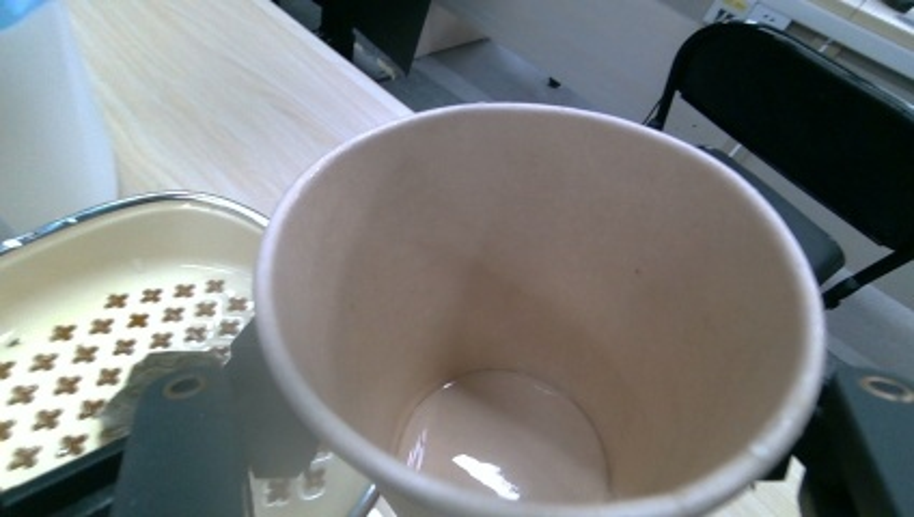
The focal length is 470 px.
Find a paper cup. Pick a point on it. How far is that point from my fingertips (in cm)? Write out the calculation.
Where the fingertips would meet: pixel (493, 284), depth ≈ 11.2 cm
Paper cup: pixel (539, 313), depth ≈ 14.8 cm
Ahead = object depth − fingertip depth = 14.8 − 11.2 = 3.6 cm
Right of the fingertips ≈ 1.8 cm
Down from the fingertips ≈ 1.1 cm
Straight-line distance = √(ahead² + right² + down²) = √(3.6² + 1.8² + 1.1²) = 4.2 cm
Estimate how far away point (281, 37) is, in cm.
51.6
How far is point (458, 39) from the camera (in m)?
2.004
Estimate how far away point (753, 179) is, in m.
1.029
